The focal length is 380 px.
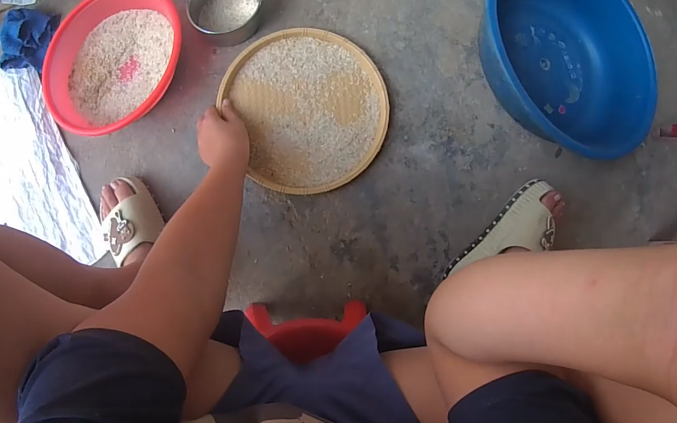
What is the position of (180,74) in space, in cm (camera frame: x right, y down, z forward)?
(-26.8, -23.0, 57.1)

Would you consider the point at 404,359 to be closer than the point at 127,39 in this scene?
Yes

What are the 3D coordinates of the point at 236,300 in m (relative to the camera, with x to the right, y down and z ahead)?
(-0.166, 0.145, 0.592)

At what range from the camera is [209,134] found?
1.650 ft

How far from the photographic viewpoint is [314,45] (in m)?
0.580

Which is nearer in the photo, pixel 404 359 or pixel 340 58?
pixel 404 359

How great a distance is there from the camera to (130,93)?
21.58 inches

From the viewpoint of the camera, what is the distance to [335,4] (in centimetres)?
59.5

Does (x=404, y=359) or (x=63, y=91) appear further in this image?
(x=63, y=91)

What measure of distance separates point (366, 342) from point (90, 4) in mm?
669

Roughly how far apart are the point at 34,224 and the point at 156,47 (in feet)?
1.236

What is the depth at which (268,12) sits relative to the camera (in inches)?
23.04

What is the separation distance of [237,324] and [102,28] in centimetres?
55.9

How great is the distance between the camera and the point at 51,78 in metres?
0.476

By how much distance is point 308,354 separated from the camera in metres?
0.450

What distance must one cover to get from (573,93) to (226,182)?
0.677 metres

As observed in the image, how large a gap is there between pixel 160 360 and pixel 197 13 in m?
0.560

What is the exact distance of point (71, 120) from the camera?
49.8 cm

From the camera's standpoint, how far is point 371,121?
1.967 ft

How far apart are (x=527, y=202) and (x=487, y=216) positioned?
90mm

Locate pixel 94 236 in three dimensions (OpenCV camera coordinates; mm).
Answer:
(-414, 41, 549)
